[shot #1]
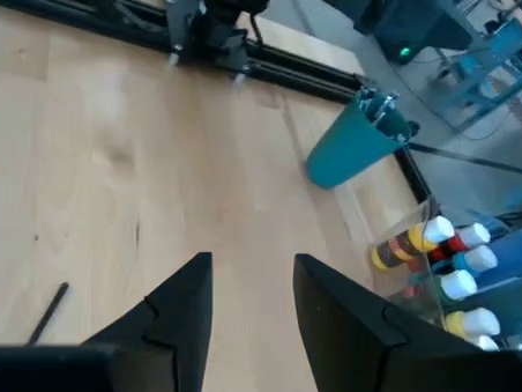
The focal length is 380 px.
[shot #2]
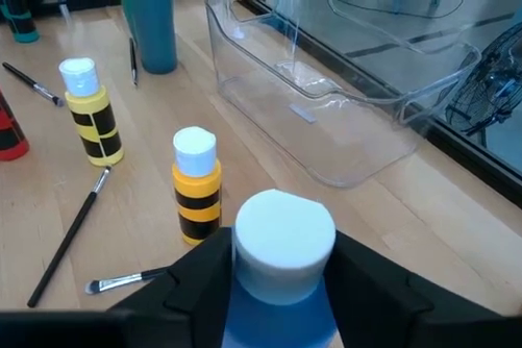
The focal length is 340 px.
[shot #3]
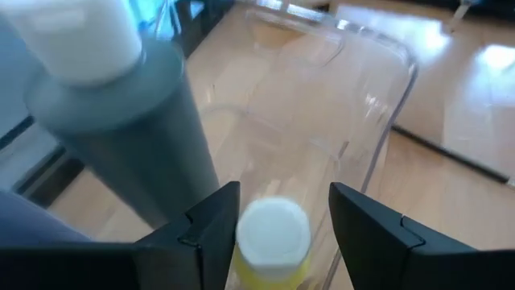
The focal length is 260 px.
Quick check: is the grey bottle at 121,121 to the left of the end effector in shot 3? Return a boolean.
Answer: true
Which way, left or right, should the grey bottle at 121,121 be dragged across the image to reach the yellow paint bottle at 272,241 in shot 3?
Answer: right
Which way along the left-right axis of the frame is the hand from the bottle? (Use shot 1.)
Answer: left
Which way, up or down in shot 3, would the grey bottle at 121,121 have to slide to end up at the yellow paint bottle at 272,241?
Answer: down
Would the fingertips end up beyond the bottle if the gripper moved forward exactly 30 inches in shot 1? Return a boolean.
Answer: true
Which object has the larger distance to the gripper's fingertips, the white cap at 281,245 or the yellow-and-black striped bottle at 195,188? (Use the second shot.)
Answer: yellow-and-black striped bottle
